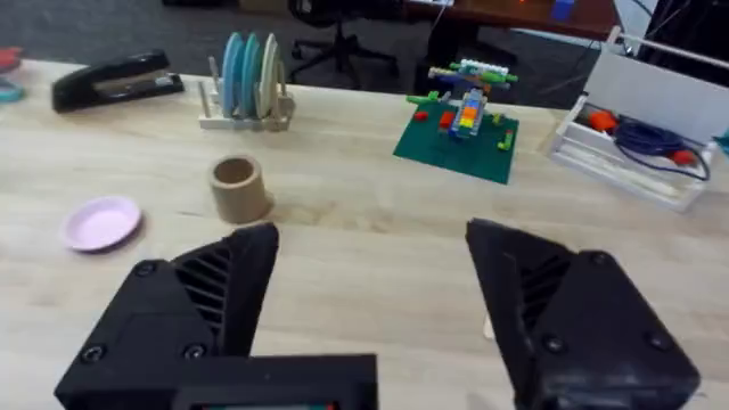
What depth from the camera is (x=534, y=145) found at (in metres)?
0.624

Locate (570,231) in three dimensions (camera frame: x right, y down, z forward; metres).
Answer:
(0.242, 0.040, 0.504)

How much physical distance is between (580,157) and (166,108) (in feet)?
2.030

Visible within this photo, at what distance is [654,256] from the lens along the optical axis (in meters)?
0.483

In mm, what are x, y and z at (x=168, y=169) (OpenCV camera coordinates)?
(-263, -39, 544)

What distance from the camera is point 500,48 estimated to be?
280.3cm

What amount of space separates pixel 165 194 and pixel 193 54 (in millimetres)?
2387

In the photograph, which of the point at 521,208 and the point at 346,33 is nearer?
the point at 521,208

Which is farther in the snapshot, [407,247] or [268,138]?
[268,138]

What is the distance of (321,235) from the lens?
0.479 m

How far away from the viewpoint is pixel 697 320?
426 mm

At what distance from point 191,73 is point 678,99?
7.874 ft

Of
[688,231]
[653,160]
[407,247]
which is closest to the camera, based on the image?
[407,247]

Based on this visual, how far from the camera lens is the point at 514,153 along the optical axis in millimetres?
608

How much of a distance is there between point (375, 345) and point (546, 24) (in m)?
1.214

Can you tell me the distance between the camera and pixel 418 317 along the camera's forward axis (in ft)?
1.355

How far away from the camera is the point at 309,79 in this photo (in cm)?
238.3

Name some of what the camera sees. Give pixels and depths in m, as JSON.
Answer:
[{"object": "brown container", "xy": [238, 187], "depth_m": 0.447}, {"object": "pink plate", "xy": [103, 222], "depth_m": 0.470}]
